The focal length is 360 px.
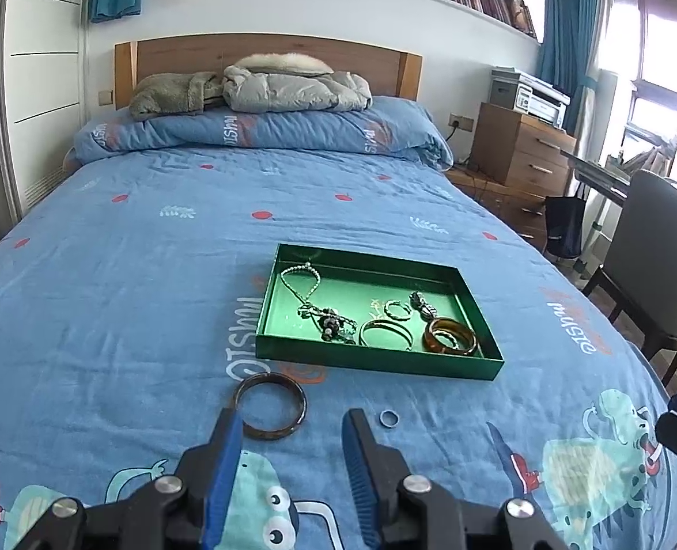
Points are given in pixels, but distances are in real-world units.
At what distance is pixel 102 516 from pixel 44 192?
1.68 m

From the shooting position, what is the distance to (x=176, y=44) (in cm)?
135.1

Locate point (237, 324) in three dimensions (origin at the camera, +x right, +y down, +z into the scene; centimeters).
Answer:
(-12.4, 6.0, 41.9)

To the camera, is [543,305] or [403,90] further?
[403,90]

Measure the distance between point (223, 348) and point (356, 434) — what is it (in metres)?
0.32

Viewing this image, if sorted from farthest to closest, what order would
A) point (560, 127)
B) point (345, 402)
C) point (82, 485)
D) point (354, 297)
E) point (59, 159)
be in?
point (560, 127)
point (59, 159)
point (354, 297)
point (345, 402)
point (82, 485)

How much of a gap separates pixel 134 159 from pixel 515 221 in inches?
75.54

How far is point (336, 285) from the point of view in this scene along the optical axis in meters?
0.53

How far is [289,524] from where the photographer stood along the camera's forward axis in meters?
0.24

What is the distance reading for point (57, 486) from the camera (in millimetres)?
200

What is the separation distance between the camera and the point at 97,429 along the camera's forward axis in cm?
26.1

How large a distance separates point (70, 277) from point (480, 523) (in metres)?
0.61

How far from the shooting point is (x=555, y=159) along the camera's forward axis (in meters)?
1.71

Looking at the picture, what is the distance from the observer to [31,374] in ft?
0.95

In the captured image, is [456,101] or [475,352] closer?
[475,352]

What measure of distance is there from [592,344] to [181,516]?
0.69 m

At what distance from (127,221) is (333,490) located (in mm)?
647

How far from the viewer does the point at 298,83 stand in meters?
1.25

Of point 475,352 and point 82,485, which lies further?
point 475,352

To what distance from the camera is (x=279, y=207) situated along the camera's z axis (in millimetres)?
768

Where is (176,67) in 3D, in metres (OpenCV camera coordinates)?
(-0.749, -1.071, 1.414)

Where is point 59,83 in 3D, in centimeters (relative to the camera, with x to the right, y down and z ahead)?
(-125.0, -98.8, 110.6)

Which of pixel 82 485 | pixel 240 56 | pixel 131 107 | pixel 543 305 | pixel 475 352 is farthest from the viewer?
pixel 240 56
